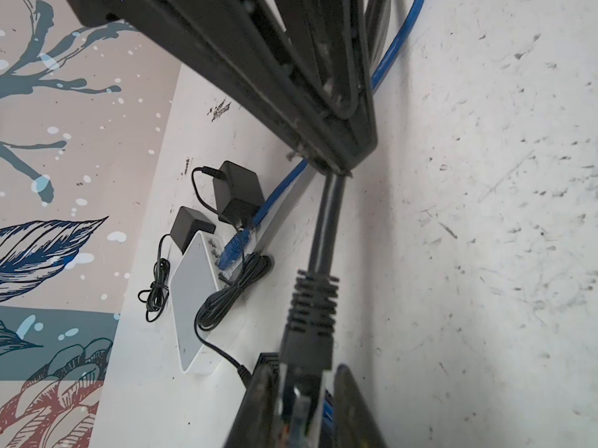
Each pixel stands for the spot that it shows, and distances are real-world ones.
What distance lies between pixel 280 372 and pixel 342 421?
0.060 ft

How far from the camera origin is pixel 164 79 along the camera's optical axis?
675 millimetres

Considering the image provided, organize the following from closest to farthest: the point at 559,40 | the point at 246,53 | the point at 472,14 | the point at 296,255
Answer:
the point at 246,53 < the point at 559,40 < the point at 472,14 < the point at 296,255

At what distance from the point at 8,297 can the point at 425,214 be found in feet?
1.840

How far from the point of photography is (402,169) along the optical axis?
0.622 feet

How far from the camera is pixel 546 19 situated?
0.148m

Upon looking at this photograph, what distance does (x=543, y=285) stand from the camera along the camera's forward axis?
0.129 metres

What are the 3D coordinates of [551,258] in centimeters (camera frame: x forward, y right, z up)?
(12.9, 9.7, -1.2)

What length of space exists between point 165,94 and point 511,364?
2.351ft

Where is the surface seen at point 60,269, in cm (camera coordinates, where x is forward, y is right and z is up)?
(51.1, -36.0, -6.2)

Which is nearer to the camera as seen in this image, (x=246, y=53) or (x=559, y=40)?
(x=246, y=53)

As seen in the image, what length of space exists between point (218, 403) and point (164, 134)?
0.530m

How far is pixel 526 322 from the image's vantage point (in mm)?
131

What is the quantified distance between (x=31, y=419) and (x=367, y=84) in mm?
593

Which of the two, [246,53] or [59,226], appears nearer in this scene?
[246,53]

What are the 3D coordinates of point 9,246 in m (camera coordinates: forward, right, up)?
(0.478, -0.412, -0.027)

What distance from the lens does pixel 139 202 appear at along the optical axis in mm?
600

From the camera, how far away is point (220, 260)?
0.293 m

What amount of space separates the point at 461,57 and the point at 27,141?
615 mm

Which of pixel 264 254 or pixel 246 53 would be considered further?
pixel 264 254

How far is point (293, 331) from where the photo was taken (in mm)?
87

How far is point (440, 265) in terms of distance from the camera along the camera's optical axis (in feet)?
0.528

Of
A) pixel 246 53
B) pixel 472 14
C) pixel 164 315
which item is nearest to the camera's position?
pixel 246 53
